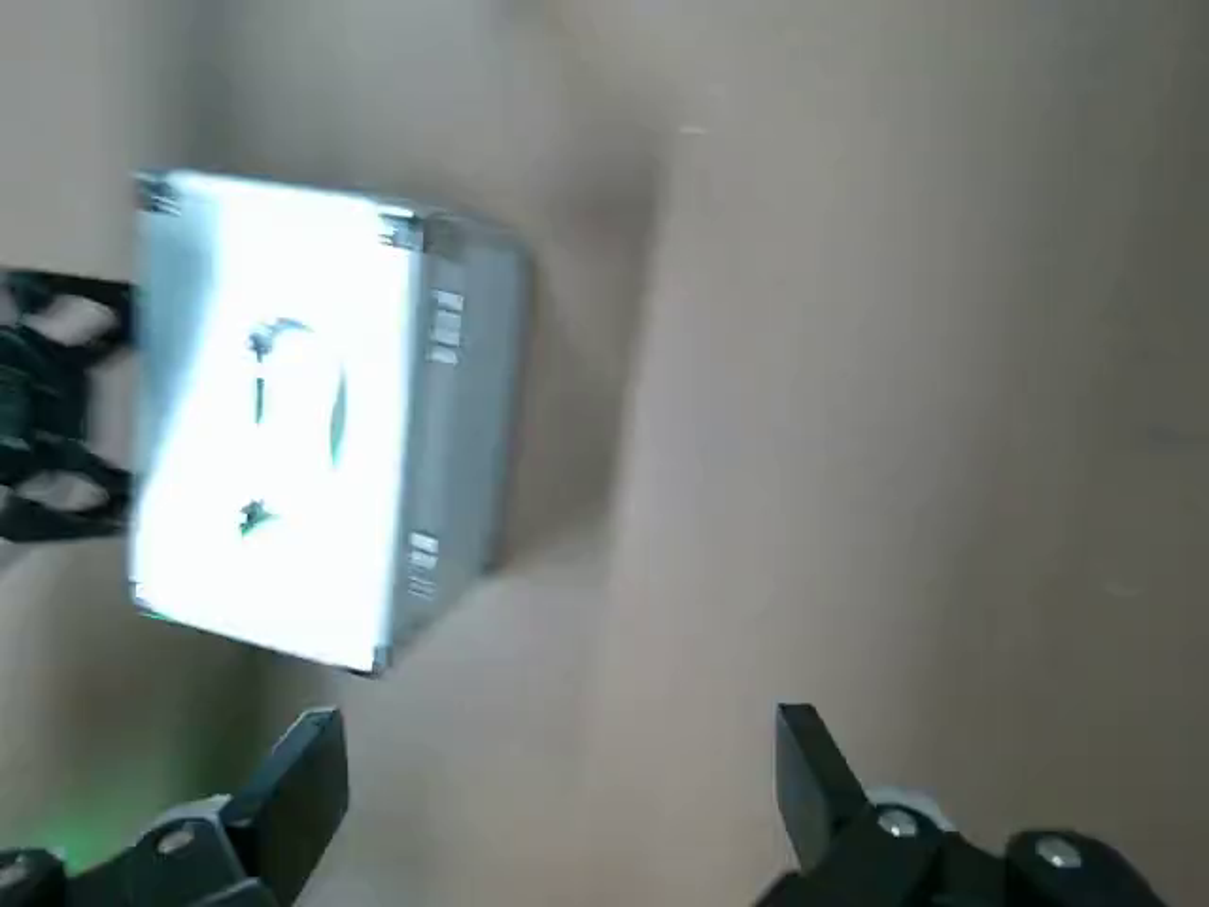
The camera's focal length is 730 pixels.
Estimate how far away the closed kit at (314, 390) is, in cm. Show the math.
Physical size ≈ 24.4 cm
Opposite edges: (278, 651), (343, 193)
Apparent size = √((343 - 278)² + (651 - 193)²) = 463 px
Distance from the camera = focal length × physical size / apparent size = 730 × 24.4 / 463 = 38.5 cm
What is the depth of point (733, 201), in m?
0.454
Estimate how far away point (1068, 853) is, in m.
0.089
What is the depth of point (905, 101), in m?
0.424
